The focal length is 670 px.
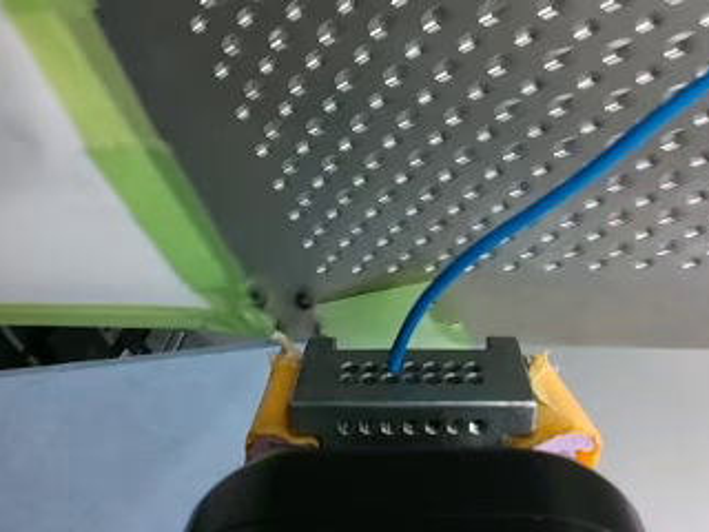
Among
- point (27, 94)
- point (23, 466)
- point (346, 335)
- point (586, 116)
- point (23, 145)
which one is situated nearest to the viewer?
point (586, 116)

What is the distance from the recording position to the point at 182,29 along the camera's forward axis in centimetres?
26.8

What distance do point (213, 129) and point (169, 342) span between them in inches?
29.08

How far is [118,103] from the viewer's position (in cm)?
30.5

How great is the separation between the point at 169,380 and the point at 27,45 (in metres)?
0.231

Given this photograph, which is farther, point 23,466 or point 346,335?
point 23,466

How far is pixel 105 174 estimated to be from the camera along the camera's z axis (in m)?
0.344

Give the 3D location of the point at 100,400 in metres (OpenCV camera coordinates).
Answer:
(-0.173, 0.092, 0.468)

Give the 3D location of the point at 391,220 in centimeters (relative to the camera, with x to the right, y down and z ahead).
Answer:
(1.8, -2.2, 32.0)

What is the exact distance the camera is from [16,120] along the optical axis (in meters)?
0.328

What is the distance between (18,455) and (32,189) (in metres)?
0.247

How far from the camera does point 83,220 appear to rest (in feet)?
1.244

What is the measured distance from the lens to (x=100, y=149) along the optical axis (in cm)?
33.0

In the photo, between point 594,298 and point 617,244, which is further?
point 594,298

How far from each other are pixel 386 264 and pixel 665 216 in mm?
136

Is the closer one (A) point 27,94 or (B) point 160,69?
(B) point 160,69

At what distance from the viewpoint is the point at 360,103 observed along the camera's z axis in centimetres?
27.2

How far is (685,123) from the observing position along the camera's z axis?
0.801ft

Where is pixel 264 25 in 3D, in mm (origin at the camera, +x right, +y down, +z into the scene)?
(-33, -90, 257)

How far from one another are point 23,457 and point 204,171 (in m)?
0.321

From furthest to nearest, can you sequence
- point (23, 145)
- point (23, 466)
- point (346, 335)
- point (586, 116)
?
point (23, 466), point (346, 335), point (23, 145), point (586, 116)

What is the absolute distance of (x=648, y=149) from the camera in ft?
0.839

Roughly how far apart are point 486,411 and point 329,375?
27 mm
